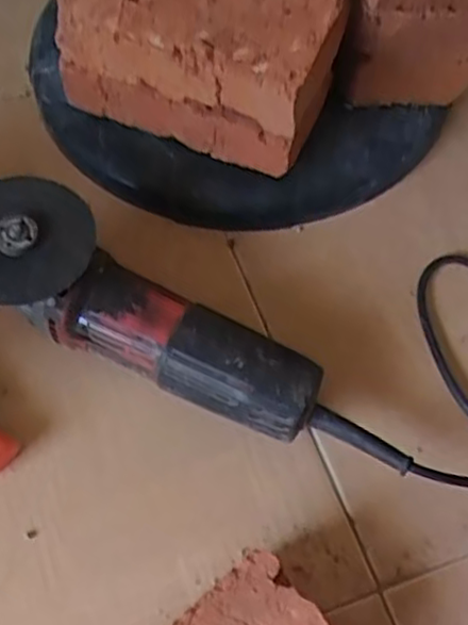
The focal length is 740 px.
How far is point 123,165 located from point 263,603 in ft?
1.149

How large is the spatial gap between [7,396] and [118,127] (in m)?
0.231

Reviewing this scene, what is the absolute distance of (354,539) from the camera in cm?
48.8

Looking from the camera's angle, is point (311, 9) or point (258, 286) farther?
point (258, 286)

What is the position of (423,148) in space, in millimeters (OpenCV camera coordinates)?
(164, -141, 635)

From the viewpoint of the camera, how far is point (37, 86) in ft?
2.123

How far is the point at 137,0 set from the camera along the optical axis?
507mm

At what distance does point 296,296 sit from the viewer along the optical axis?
57.7 cm

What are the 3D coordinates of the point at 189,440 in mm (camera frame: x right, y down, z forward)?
(-30, 88, 508)

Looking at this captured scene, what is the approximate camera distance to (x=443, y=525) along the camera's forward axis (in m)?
0.497

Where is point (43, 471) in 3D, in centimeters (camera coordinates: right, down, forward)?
(-12.9, 10.7, 50.2)

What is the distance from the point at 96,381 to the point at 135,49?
0.758 feet

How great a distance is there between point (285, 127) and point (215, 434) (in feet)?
0.714

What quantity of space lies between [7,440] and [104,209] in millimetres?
206

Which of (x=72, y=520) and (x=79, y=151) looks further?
(x=79, y=151)

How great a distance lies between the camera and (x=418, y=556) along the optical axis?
1.590ft

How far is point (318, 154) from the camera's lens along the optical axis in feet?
1.912

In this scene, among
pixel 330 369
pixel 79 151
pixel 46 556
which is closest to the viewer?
pixel 46 556

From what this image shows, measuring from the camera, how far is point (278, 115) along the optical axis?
50.3 cm

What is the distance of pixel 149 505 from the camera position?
19.38 inches

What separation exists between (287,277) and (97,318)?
16.2 cm

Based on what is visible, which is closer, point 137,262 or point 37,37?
point 137,262

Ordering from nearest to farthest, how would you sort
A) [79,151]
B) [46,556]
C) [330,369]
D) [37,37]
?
[46,556] < [330,369] < [79,151] < [37,37]
